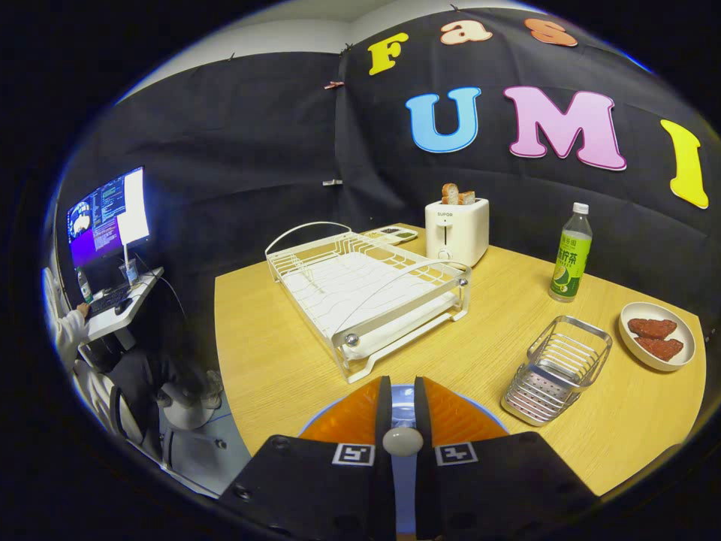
pixel x=225, y=218 or pixel x=417, y=126 in front: pixel x=417, y=126
pixel x=210, y=327 or pixel x=366, y=370 in front: pixel x=366, y=370
pixel x=483, y=225 or pixel x=233, y=208 in front: pixel x=483, y=225
distance from camera to pixel x=337, y=222: 51.0 in
